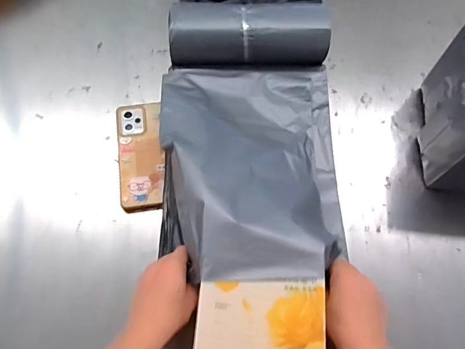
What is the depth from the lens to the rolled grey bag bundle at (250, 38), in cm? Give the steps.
Edge pixels: (168, 33), (331, 33)
Actual span parallel to the image plane ≈ 25.3 cm
Span in the image = 331 - 168 = 163 px
Focal length ≈ 390 px
Depth = focal length * actual span / span in the image = 390 * 25.3 / 163 = 60.5 cm
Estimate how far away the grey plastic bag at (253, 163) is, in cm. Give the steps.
Edge pixels: (250, 68), (250, 281)
Actual span parallel to the image plane ≈ 27.1 cm
Span in the image = 281 - 68 = 213 px
Depth = focal length * actual span / span in the image = 390 * 27.1 / 213 = 49.6 cm
